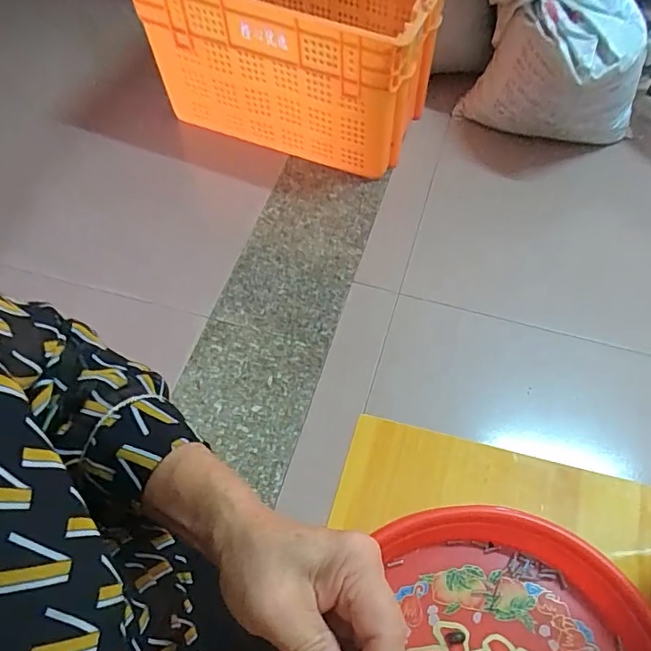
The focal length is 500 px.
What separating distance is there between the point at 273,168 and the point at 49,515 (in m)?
1.280

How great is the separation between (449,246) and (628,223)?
0.474 m

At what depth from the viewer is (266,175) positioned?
1.411 m

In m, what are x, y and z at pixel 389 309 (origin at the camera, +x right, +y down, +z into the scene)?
(0.143, -0.024, 1.076)

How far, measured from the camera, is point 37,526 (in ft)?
0.666

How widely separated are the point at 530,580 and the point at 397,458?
126mm

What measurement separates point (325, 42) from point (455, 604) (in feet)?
3.552

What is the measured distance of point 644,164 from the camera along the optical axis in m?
1.391

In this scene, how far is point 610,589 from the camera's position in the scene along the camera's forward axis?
0.273 m

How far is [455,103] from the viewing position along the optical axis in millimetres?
1544

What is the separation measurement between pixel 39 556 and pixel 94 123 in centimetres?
150.5

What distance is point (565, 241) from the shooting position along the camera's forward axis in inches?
53.40

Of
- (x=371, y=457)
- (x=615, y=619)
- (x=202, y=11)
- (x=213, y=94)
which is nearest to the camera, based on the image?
(x=615, y=619)

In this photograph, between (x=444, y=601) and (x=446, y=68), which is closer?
(x=444, y=601)

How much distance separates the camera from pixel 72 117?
60.76 inches

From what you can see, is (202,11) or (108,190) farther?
(108,190)

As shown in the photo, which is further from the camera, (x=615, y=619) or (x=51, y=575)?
(x=615, y=619)

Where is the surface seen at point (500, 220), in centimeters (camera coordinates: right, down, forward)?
(49.5, -27.7, 141.1)

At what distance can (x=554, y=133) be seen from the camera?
1396mm

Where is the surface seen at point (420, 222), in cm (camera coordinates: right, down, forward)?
(29.0, -28.3, 151.7)

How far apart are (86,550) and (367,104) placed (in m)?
1.141

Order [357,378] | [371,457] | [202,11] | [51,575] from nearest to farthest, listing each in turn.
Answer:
[51,575], [371,457], [357,378], [202,11]

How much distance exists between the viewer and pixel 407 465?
1.176 ft
